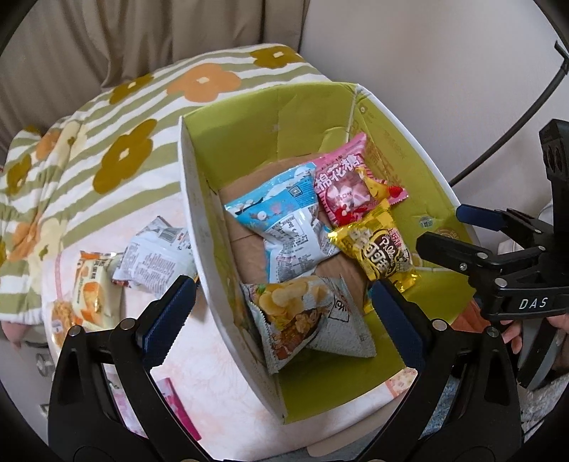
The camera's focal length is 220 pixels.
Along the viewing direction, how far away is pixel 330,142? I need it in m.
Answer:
It's 0.336 m away.
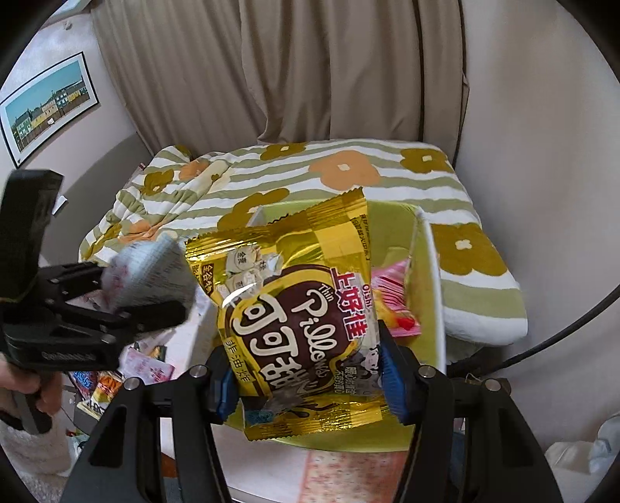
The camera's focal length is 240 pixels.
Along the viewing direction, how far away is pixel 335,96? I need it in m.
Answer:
It's 1.028 m away.
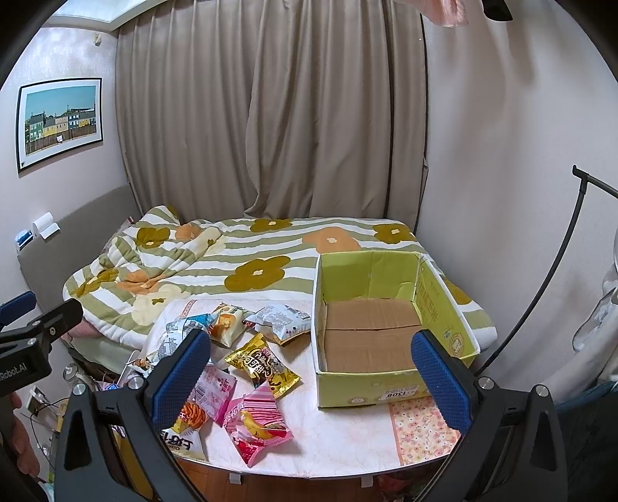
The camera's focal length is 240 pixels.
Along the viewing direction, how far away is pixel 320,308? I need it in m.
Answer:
It's 0.464 m away.
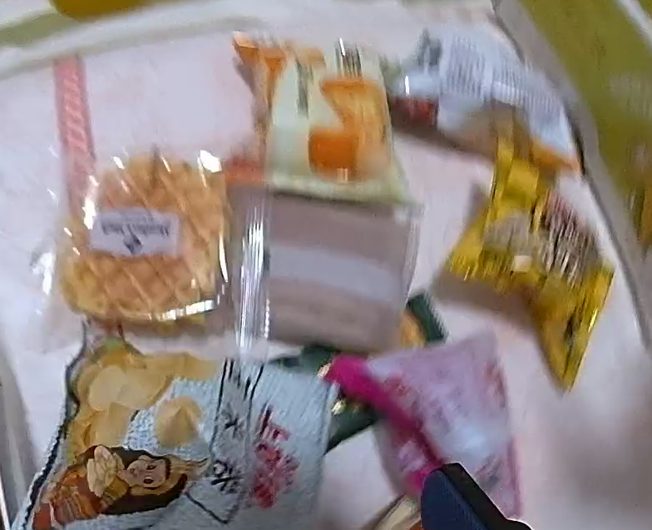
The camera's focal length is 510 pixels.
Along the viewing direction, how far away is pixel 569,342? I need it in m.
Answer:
It's 0.278 m away.
